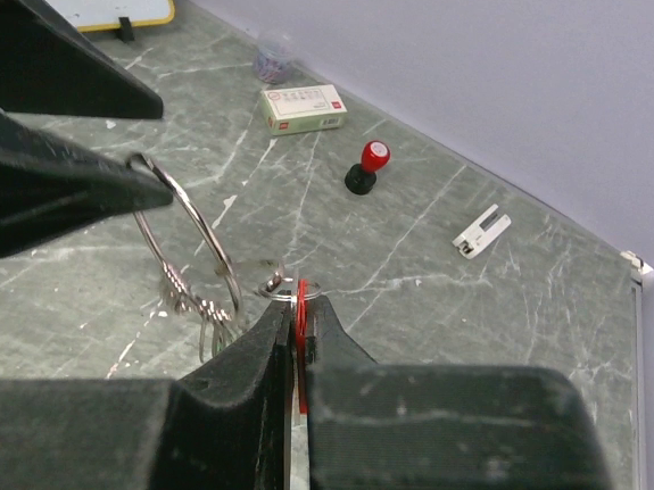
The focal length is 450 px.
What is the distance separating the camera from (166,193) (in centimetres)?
20.2

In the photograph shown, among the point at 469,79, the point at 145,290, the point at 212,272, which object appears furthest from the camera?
the point at 469,79

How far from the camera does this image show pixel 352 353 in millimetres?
91

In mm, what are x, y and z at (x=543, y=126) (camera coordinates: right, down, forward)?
(320, -175, 662)

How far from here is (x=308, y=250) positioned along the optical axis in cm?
55.5

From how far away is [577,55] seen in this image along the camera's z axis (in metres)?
0.571

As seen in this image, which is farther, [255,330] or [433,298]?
[433,298]

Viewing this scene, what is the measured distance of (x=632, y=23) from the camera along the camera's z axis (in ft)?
1.711

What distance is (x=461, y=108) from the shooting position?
2.269ft

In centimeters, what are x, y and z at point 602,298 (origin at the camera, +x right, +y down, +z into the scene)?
(42.0, 8.2, 68.1)

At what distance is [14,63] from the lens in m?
0.185

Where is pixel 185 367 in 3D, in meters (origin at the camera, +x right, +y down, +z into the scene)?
(-0.141, 0.123, 0.443)

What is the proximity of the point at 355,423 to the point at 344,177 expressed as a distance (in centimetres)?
61.0

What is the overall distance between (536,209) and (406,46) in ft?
1.093

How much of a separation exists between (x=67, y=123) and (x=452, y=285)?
0.525 meters

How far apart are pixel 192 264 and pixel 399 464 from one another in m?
0.493

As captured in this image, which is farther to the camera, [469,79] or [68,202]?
[469,79]

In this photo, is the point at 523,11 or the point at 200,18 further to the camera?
the point at 200,18

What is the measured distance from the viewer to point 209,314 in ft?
1.527

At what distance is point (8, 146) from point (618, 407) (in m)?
0.709

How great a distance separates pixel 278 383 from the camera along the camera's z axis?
75 mm

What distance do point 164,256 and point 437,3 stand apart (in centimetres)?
47.5

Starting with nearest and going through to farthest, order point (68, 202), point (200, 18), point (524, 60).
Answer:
point (68, 202)
point (524, 60)
point (200, 18)
